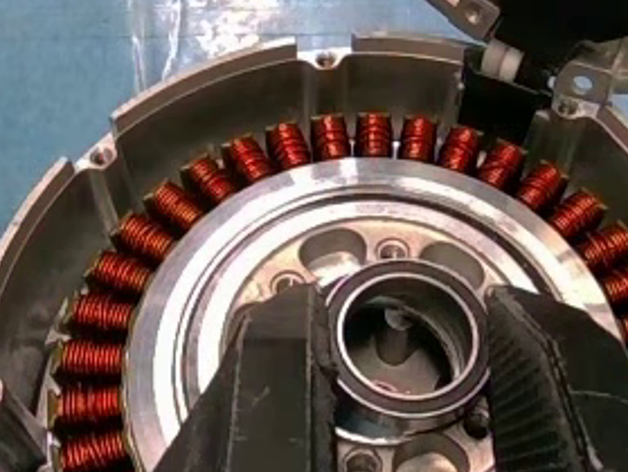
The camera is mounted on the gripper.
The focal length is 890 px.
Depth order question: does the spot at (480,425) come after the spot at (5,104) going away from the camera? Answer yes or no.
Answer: No
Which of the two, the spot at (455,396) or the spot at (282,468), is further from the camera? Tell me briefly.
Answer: The spot at (455,396).
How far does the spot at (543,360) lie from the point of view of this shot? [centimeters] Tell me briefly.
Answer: The spot at (543,360) sits about 8.0 cm away.
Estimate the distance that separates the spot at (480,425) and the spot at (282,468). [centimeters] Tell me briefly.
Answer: 3.3 cm
